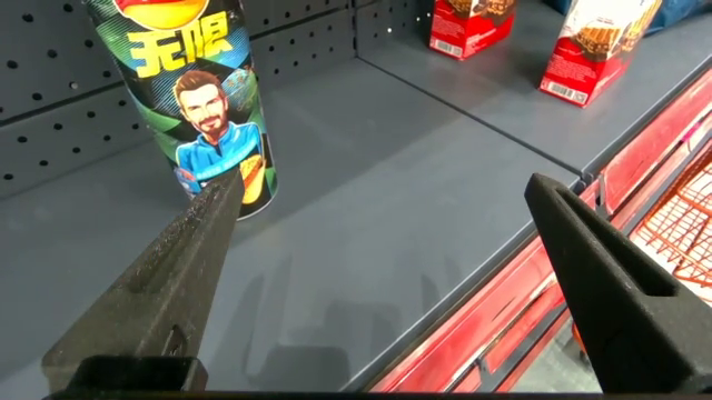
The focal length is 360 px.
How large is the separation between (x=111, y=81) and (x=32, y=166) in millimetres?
107

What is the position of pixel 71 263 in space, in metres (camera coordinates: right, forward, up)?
(-0.217, 0.275, -0.045)

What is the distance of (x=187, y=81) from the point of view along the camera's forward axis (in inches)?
8.27

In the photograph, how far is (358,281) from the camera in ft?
0.819

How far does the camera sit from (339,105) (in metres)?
0.390

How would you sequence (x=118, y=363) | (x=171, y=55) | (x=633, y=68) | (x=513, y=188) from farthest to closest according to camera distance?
(x=633, y=68), (x=513, y=188), (x=171, y=55), (x=118, y=363)

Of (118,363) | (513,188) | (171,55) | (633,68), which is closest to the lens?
(118,363)

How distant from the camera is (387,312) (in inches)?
9.17

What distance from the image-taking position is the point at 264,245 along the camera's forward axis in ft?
0.895

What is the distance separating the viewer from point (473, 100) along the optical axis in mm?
388

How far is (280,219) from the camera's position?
0.289 metres

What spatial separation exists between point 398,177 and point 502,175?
0.089m

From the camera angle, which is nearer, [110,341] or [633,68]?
[110,341]

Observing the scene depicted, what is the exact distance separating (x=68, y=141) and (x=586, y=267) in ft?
1.393

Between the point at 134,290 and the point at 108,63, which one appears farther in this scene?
the point at 108,63

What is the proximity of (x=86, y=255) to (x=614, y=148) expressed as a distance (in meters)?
0.458

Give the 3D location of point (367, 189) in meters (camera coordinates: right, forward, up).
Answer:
(0.010, 0.308, 0.013)

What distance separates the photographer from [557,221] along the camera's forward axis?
0.103 meters

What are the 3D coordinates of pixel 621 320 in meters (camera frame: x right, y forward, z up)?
(0.058, 0.078, -0.025)

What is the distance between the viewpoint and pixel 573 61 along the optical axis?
0.357 metres

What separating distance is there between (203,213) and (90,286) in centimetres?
22.9

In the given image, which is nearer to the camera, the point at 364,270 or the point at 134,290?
the point at 134,290

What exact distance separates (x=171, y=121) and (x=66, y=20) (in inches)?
7.04
